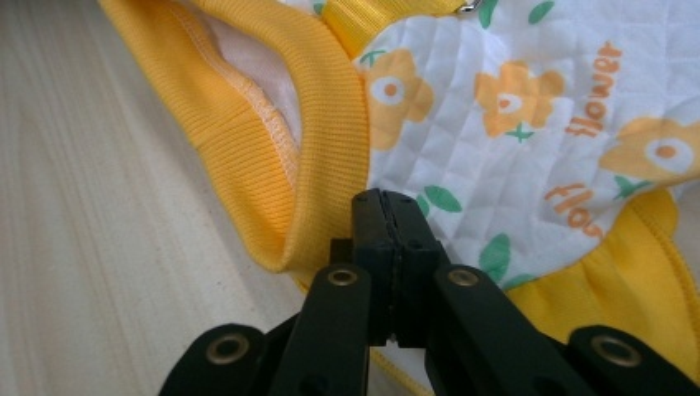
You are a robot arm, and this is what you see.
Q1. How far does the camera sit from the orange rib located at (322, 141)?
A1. about 3.7 in

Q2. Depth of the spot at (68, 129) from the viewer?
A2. about 6.0 in

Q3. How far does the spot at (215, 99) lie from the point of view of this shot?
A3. about 4.5 in

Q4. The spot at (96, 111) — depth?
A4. about 6.0 in

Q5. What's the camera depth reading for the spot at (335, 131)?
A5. about 3.8 in

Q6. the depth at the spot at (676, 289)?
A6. about 3.8 in

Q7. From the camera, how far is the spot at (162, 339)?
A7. about 4.6 in

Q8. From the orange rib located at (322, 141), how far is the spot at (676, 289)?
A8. about 4.0 in

